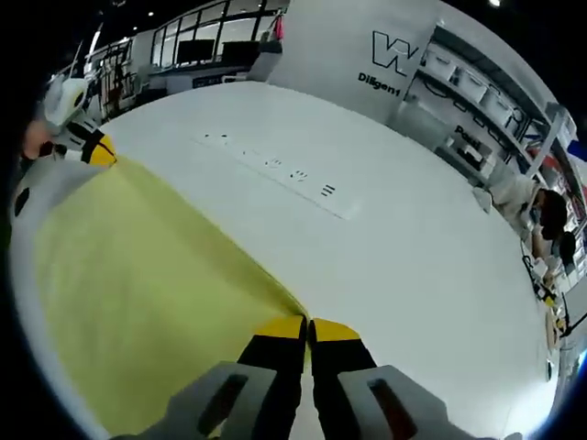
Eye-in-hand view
Prompt: Tell me how far into the scene pixel (x=434, y=216) sits, measured from the camera. (Unit: millimetres) Number only.
Response: 288

Prompt: Find the depth of pixel (x=203, y=122). (Unit: millimetres) Number only.
Response: 318

Prompt: In terms of depth, which comes first from the camera: pixel (x=437, y=347) or pixel (x=359, y=193)?
Response: pixel (x=437, y=347)

